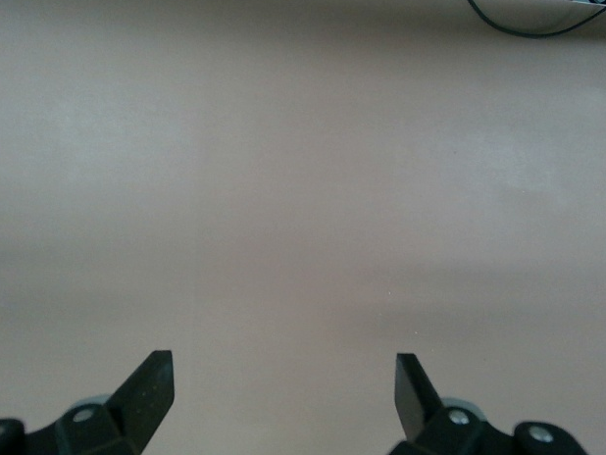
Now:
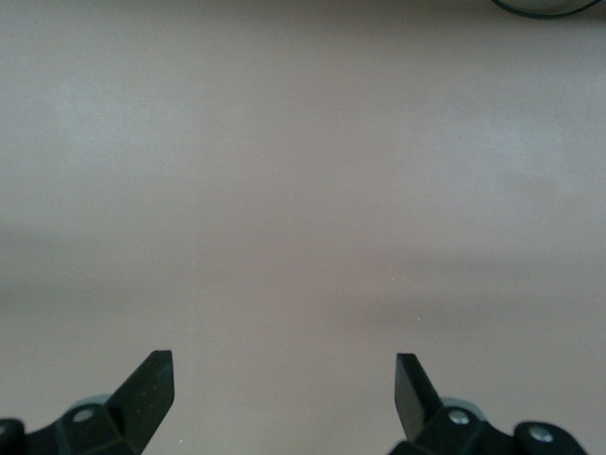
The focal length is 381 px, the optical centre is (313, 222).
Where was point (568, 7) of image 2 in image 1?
[558, 26]
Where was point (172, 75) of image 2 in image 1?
[171, 93]
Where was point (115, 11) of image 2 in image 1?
[116, 30]
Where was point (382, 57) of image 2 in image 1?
[378, 74]
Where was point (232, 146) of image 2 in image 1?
[231, 161]
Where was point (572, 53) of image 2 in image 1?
[563, 70]
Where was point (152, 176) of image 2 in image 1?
[151, 191]
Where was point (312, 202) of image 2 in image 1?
[309, 216]
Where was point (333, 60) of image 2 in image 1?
[330, 77]
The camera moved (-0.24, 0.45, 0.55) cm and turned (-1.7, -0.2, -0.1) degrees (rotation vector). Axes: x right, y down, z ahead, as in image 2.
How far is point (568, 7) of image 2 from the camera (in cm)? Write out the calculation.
Same point in image 1: (558, 26)
Lens distortion: small
Without the rotation = (558, 26) rotated by (1.7, 0.2, 0.1) degrees = (564, 11)
Disparity in x = 564 - 568 = -4 px, too small to triangulate
Depth ≈ 55.6 cm
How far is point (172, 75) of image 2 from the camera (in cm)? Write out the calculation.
Same point in image 1: (171, 93)
Lens distortion: small
Without the rotation = (171, 93) rotated by (1.7, 0.2, 0.1) degrees = (171, 80)
Disparity in y = 80 - 75 = 5 px, too small to triangulate
Depth ≈ 53.2 cm
